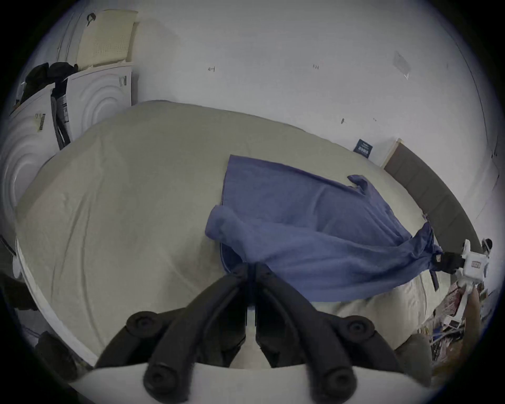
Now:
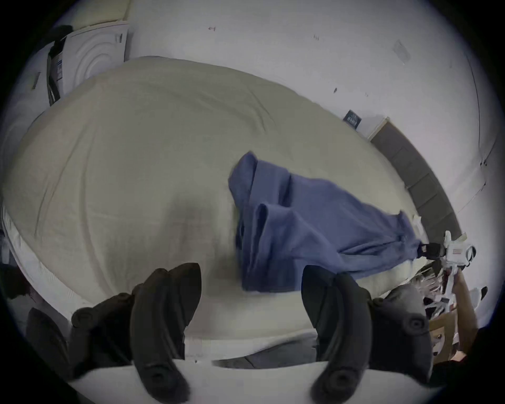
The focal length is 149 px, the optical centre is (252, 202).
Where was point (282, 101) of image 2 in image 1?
[282, 150]
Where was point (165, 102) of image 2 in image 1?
[149, 179]
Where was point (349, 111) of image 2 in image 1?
[359, 140]
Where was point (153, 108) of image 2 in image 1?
[137, 187]
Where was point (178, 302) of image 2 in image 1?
on the gripper
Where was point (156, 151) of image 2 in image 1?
[134, 249]
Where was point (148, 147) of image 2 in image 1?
[128, 243]
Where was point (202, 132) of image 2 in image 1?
[178, 224]
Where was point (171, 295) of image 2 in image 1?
on the gripper
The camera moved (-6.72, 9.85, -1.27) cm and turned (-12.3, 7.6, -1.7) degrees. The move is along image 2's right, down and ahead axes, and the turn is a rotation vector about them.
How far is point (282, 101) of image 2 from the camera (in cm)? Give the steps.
Match in image 1: (282, 150)
Lens distortion: too large to triangulate
Depth by eye ≈ 49.1 cm
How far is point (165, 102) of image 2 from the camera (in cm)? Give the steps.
Match in image 1: (149, 179)
Lens distortion: too large to triangulate
Depth by eye ≈ 23.0 cm
